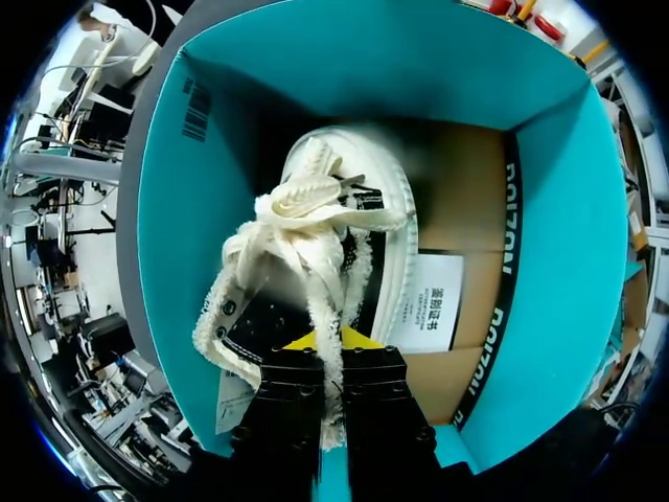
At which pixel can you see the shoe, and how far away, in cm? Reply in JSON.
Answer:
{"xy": [315, 200], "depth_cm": 9.8}

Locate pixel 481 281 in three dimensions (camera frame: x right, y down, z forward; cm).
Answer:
(15.5, 3.6, 19.8)

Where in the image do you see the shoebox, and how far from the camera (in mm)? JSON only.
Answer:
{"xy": [168, 209], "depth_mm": 96}

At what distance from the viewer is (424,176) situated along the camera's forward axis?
0.651 ft

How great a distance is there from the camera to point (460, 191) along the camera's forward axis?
0.635ft

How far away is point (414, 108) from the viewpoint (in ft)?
0.557

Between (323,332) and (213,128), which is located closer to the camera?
(323,332)

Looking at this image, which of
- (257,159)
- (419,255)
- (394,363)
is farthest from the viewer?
(419,255)

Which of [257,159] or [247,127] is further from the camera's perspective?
[257,159]

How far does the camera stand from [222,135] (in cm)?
13.1

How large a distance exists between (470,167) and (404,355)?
0.704ft

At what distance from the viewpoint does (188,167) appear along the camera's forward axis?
4.18 inches

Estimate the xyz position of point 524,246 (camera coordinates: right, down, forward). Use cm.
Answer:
(18.0, -0.2, 15.4)

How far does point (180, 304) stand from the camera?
10.4cm

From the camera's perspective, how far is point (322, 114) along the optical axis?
19.4 centimetres

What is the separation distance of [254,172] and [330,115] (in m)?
0.097

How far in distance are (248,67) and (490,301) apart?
1.019ft

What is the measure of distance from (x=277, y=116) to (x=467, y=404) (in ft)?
1.326

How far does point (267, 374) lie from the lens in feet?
0.241
